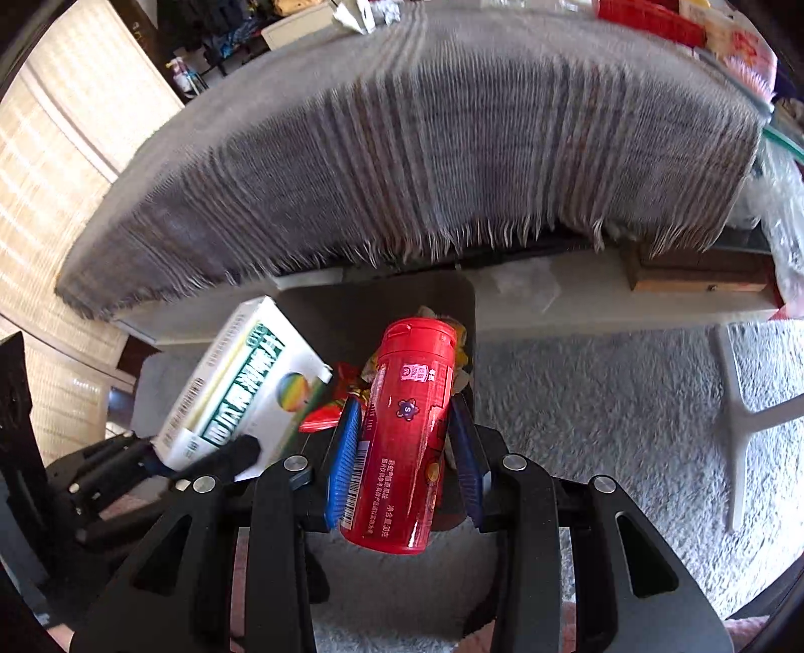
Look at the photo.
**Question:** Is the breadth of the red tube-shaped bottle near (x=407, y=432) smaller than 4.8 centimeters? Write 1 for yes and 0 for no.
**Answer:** 1

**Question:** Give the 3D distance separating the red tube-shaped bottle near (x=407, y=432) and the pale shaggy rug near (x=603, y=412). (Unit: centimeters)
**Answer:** 38

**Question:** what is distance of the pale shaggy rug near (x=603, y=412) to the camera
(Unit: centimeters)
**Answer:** 36

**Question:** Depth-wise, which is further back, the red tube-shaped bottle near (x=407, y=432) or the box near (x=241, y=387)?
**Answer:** box

